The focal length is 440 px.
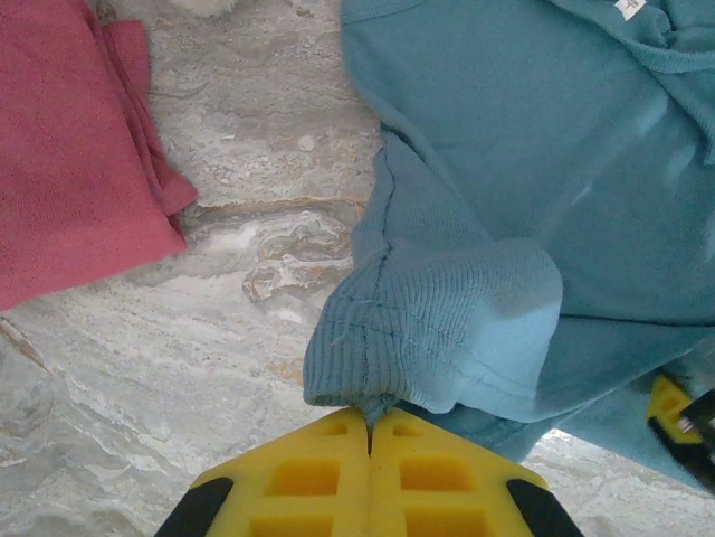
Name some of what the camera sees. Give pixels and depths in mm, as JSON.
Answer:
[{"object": "table", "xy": [223, 324], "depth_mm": 306}]

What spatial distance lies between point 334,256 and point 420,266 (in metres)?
0.177

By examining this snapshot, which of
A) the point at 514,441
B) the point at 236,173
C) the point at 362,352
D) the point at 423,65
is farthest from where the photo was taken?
the point at 236,173

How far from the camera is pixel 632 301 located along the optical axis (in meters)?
0.262

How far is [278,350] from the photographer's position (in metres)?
0.303

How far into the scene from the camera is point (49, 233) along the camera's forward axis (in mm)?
251

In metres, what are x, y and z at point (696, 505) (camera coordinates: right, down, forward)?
(0.215, 0.152, 0.280)

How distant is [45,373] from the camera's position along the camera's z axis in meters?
0.326

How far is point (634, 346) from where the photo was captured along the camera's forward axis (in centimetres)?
25.5

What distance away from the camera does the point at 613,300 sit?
263 mm

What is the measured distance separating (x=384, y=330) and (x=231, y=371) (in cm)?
23.7

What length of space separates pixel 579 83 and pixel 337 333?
0.248m

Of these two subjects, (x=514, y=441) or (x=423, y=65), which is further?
(x=423, y=65)

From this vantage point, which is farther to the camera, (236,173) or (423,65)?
(236,173)

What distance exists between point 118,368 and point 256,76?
0.229m

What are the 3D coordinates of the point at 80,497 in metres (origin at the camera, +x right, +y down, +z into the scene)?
(-0.217, 0.175, 0.333)

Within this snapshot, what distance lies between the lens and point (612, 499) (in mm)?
286

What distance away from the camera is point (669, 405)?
0.779 feet
